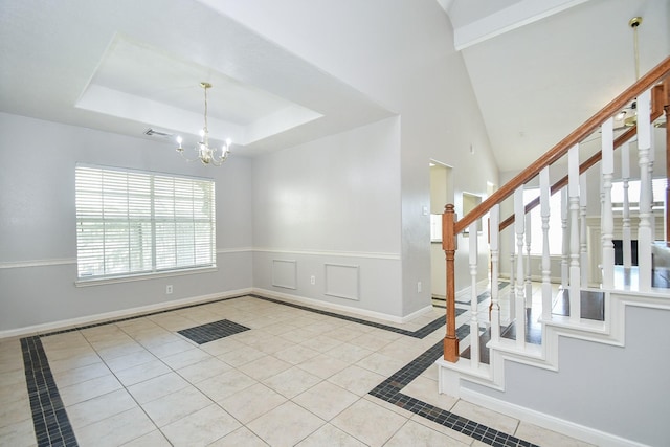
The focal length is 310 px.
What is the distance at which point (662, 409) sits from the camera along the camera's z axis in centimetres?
145

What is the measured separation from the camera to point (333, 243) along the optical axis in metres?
4.35

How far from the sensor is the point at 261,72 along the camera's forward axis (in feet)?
8.66

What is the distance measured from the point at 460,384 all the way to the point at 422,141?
304 cm

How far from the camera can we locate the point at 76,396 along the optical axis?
2.19m

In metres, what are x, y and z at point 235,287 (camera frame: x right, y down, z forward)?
(-1.77, 1.13, 5.43)

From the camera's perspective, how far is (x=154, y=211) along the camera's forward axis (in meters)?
4.54

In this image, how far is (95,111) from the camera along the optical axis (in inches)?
134

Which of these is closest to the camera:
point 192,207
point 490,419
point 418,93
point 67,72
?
point 490,419

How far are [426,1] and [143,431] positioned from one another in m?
5.12

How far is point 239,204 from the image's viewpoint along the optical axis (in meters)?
5.53

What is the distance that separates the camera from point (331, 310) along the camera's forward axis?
428cm

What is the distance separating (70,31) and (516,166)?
7854 mm

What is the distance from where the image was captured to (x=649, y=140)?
143cm

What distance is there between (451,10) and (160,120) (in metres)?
4.36

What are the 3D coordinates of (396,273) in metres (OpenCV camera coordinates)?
(0.74, 0.61, 3.71)

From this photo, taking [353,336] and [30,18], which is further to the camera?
[353,336]

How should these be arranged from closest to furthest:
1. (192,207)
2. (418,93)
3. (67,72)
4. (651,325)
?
(651,325), (67,72), (418,93), (192,207)

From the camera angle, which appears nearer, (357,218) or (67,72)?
(67,72)

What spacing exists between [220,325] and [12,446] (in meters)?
2.08

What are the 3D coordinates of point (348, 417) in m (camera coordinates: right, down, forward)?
(0.08, 1.20, 1.91)

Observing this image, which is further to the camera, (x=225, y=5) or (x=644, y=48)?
(x=644, y=48)

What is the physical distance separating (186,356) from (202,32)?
8.80 feet
